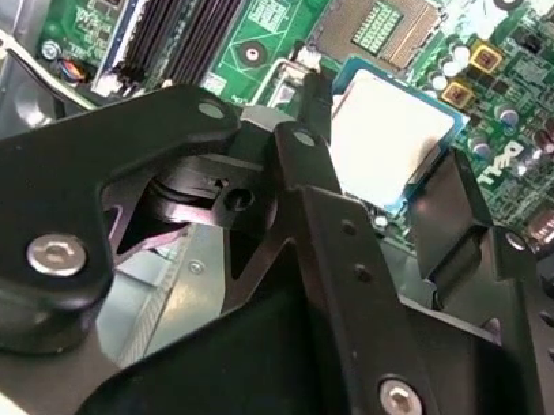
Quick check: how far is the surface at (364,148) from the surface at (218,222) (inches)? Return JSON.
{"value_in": 2.2}
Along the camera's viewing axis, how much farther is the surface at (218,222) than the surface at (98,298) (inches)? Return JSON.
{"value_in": 1.7}
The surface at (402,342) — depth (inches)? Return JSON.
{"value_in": 2.8}
